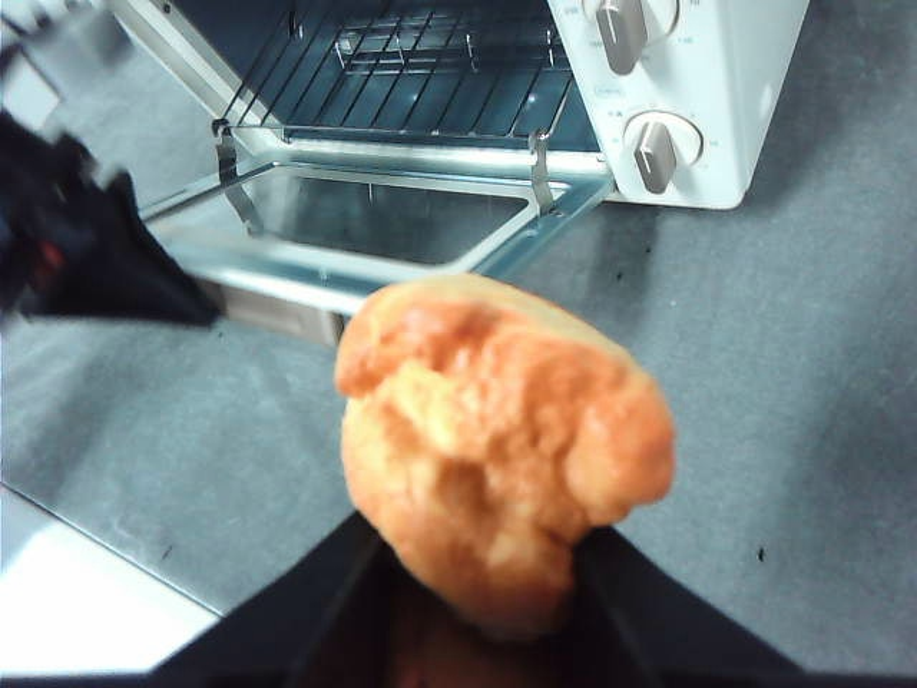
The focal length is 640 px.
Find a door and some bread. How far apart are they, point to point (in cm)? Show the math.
Door: at (358, 237), depth ≈ 47.6 cm
Bread: at (502, 445), depth ≈ 8.6 cm
Gap across the image ≈ 12.6 cm
Depth gap = 47.6 - 8.6 = 39.0 cm
Straight-line distance = √(gap across the image² + depth gap²) = √(12.6² + 39.0²) = 41.0 cm
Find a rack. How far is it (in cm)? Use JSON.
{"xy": [417, 78], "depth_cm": 49.5}
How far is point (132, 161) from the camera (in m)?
0.66
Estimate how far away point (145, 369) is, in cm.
50.6
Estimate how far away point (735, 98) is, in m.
0.27
